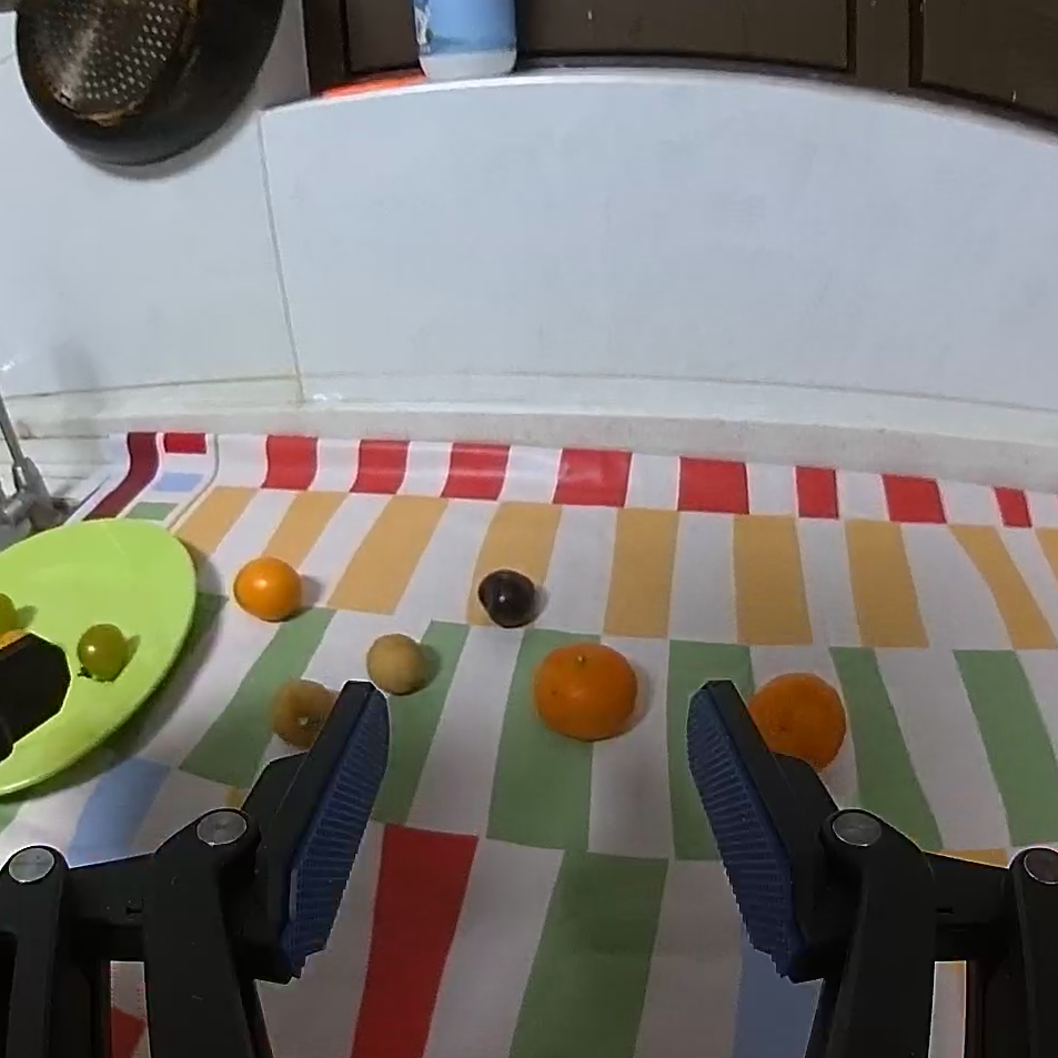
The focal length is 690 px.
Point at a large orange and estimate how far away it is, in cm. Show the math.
Location: (585, 687)
Edge pixels: (533, 692), (636, 692)
Span in pixels = 636 - 533 = 103 px
Actual span ≈ 4.1 cm
Distance = focal length · actual span / span in pixels = 690 · 4.1 / 103 = 27.5 cm
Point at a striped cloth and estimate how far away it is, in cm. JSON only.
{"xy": [536, 998], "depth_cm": 17.9}
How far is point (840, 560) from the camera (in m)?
0.36
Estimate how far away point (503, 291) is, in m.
0.40
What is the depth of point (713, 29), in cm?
34.5
